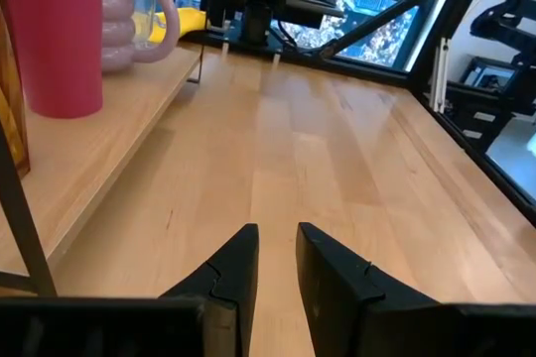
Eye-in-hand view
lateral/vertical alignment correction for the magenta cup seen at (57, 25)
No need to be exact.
152 mm left and 84 mm up, roughly.
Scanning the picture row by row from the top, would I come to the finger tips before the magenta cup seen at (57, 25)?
No.
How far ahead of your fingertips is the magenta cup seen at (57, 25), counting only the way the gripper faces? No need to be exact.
164 mm more.
